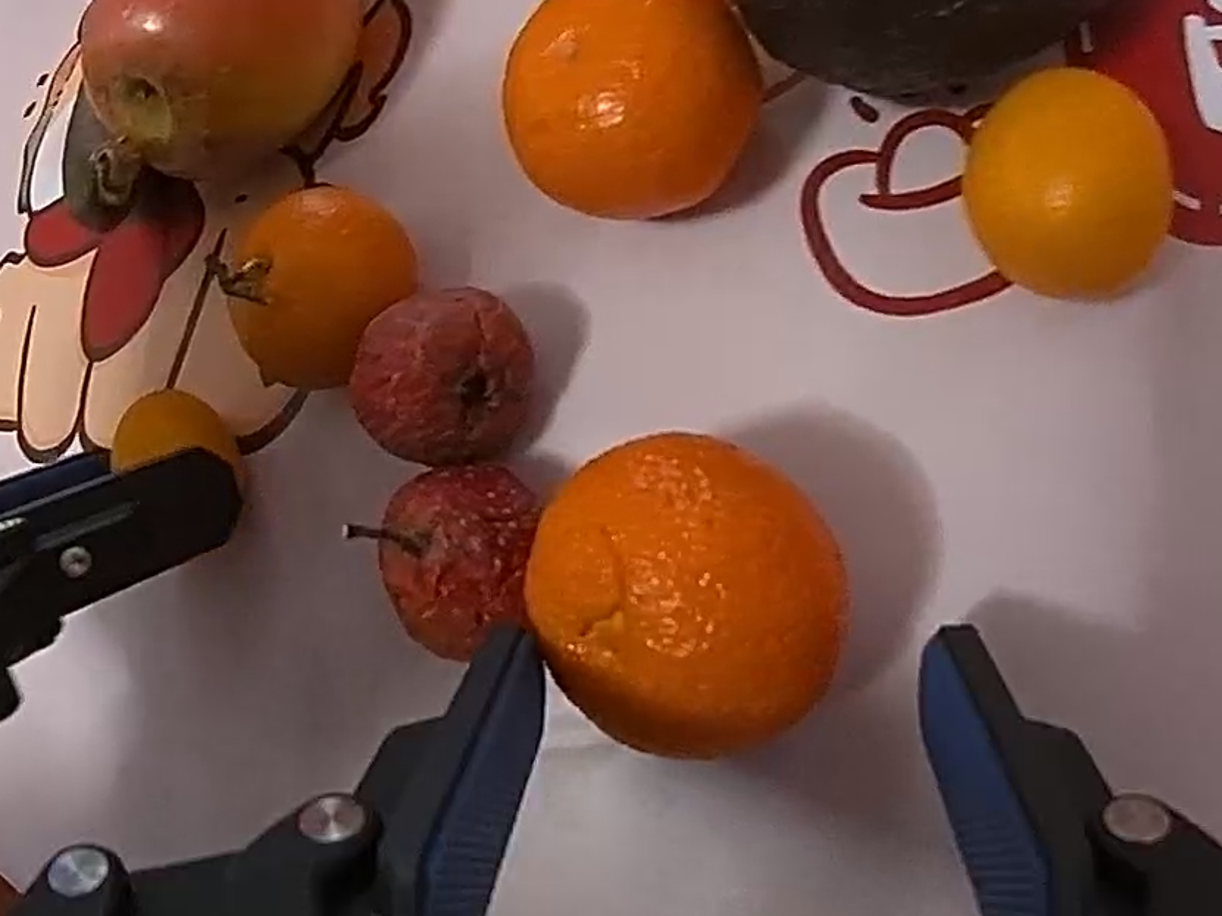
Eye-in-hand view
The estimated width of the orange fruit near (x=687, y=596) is 42 millimeters.
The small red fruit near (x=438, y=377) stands 26 millimeters high.
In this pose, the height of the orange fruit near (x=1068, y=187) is 28 millimeters.
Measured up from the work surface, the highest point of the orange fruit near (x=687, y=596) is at 39 millimeters.
